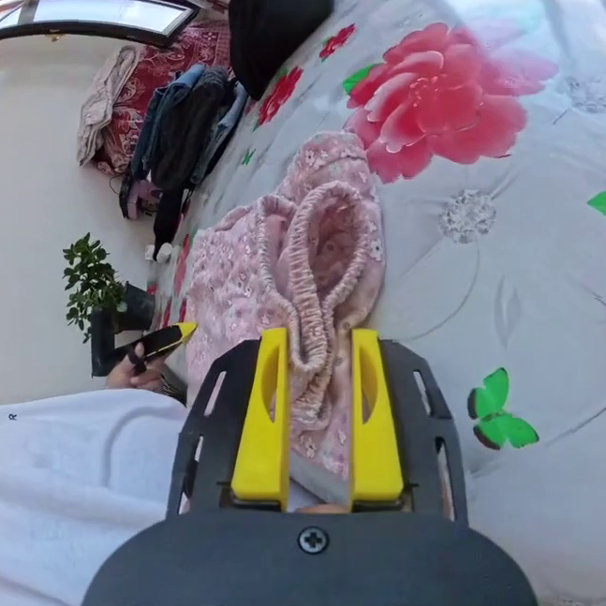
Measured from the camera, point (260, 113) is 55 centimetres away.
From where the picture was taken, point (525, 222) is about 12 centimetres away.
The 3D distance between point (202, 542) and point (525, 222) comes to 20 centimetres.
The scene depth at point (202, 542) is 4 centimetres.
